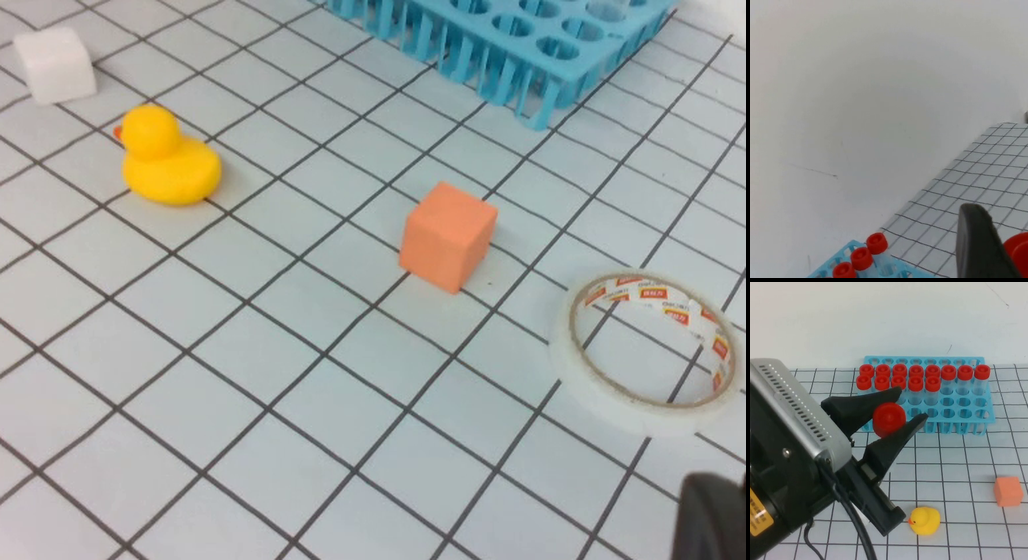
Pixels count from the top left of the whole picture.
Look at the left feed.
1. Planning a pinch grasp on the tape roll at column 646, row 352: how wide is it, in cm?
approximately 9.1 centimetres
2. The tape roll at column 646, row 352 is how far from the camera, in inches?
approximately 16.5 inches
